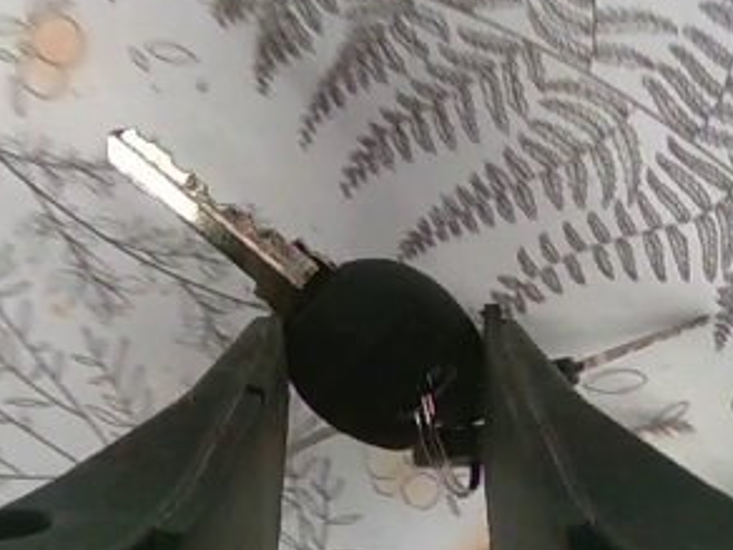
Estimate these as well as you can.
Point [395, 365] appears at a camera distance of 145 mm.
Point [269, 345] appears at a camera distance of 133 mm.
Point [540, 179] appears at a camera distance of 191 mm.
Point [282, 388] appears at a camera distance of 134 mm.
